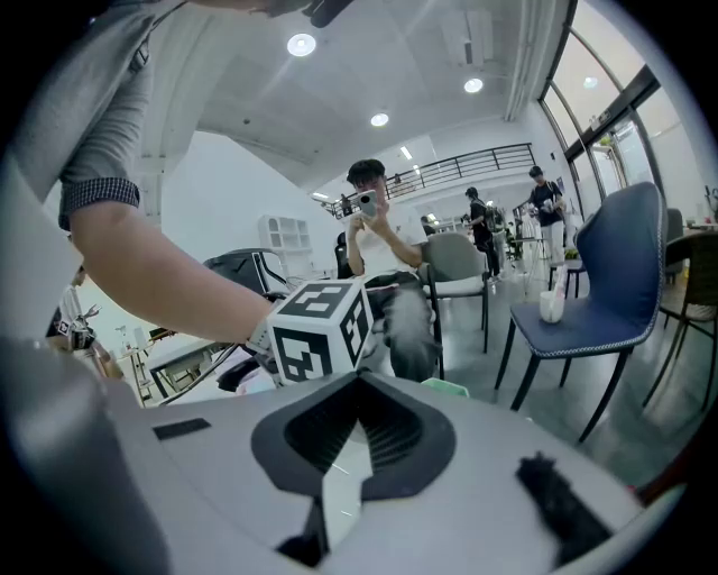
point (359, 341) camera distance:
0.15 m
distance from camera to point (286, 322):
0.12 m
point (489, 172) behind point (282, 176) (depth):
0.75 m
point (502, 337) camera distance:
1.03 m
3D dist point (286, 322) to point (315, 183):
7.20 m
